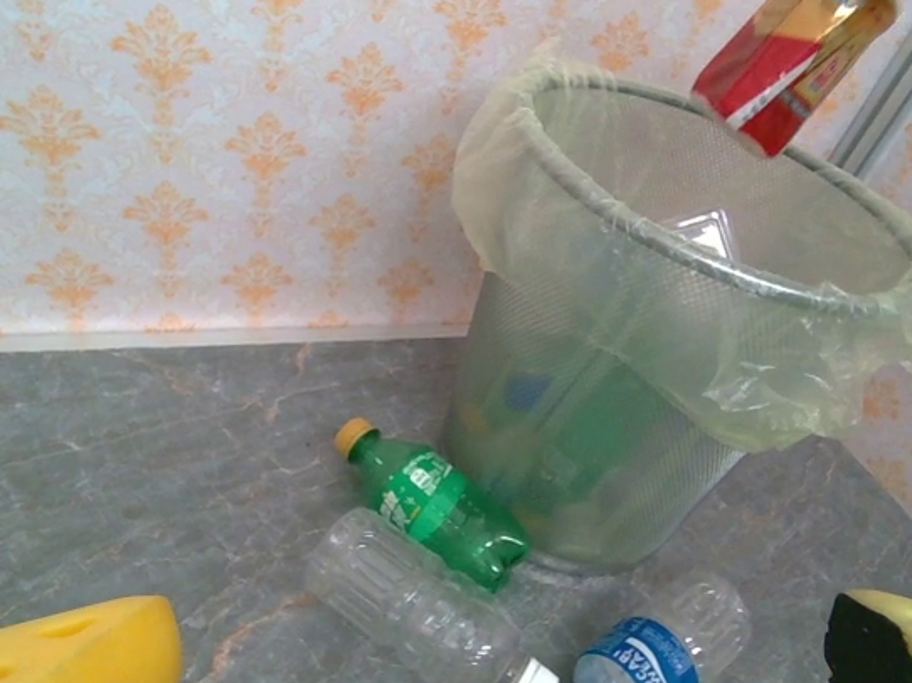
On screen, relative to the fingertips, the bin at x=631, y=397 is higher.
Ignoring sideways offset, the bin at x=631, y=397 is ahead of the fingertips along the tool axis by 256 mm.
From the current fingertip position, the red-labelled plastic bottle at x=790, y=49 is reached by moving 151 mm right, 80 mm up and 319 mm forward.
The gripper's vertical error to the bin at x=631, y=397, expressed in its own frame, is 94 mm down.
